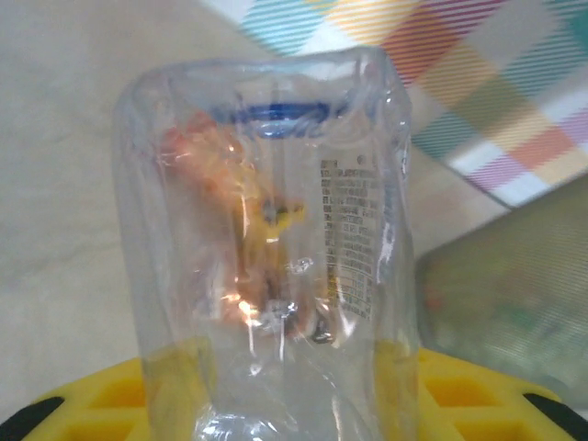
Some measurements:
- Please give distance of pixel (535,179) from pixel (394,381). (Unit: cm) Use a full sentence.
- The direct distance between pixel (535,179) and pixel (394,381) works out to 83.7 cm.
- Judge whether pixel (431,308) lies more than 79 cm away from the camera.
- no
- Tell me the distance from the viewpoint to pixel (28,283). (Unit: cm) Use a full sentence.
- The distance from the camera to pixel (28,283) is 23.4 cm.
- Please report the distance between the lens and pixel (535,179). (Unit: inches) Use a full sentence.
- Looking through the camera, pixel (535,179) is about 29.1 in away.
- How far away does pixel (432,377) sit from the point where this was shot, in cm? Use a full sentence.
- The range from the camera to pixel (432,377) is 7.0 cm.
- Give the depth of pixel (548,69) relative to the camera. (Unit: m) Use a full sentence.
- The distance between the lens and pixel (548,69) is 0.530 m.
